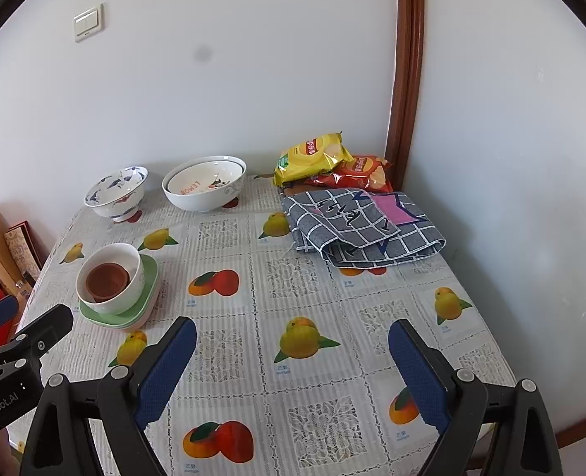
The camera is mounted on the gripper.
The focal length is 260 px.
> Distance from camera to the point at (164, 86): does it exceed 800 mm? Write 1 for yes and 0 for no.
0
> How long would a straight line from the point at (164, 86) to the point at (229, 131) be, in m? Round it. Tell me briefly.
The real-world distance between the point at (164, 86) and the point at (229, 131) is approximately 0.21 m.
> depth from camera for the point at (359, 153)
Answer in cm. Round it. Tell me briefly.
The distance from the camera to the point at (359, 153) is 72 cm.
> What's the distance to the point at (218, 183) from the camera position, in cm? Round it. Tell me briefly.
The point at (218, 183) sits 60 cm from the camera.
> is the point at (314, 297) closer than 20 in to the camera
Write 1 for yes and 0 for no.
1
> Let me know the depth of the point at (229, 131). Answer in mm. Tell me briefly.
The point at (229, 131) appears at a camera distance of 606 mm.
